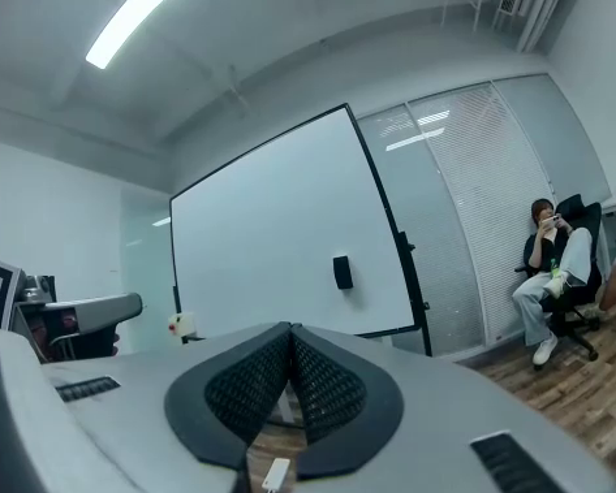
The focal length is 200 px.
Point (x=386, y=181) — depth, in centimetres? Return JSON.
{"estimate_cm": 159.6}
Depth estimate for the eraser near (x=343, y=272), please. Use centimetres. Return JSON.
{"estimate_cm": 65.4}
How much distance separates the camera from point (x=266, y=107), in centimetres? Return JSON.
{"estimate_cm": 189.8}
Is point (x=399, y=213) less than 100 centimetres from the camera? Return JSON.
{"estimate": false}
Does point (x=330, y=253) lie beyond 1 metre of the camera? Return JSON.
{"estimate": false}
